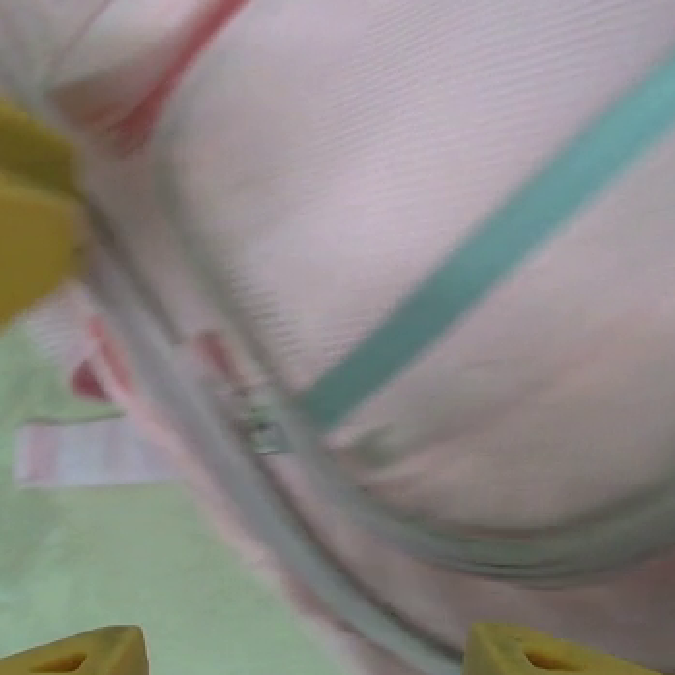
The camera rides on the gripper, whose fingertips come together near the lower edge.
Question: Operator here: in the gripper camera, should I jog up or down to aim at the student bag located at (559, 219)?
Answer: Up.

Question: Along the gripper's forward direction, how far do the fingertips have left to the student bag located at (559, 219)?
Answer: 6.8 cm.

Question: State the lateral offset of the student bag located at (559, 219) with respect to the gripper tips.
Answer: 4.5 cm to the right.

